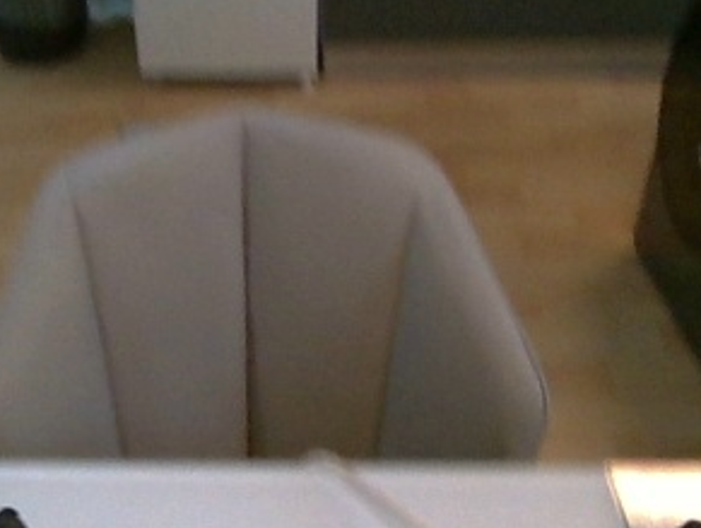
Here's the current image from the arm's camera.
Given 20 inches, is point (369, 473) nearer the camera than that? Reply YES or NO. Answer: NO
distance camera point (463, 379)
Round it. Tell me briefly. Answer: Roughly 33 inches.
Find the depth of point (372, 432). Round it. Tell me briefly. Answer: The depth is 35 inches.
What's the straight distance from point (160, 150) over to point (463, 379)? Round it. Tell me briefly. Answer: roughly 13 inches
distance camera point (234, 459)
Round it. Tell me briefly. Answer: Close to 36 inches.
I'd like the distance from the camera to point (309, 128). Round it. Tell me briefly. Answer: It's 34 inches away.
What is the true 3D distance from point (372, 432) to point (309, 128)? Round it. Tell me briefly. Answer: Somewhere around 11 inches.
